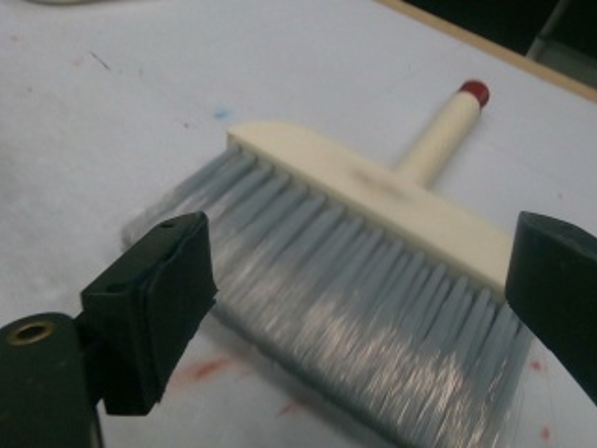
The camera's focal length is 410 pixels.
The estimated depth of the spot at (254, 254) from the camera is 16cm.
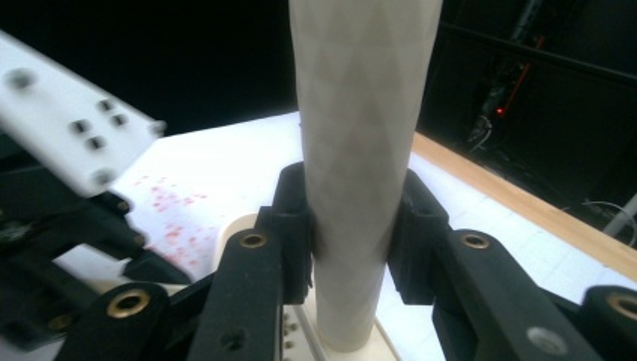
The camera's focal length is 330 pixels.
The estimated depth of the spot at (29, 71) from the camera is 10cm.
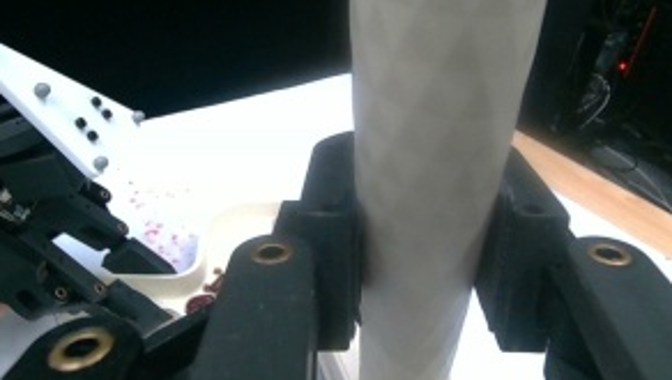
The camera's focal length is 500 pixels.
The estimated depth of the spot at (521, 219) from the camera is 7cm.
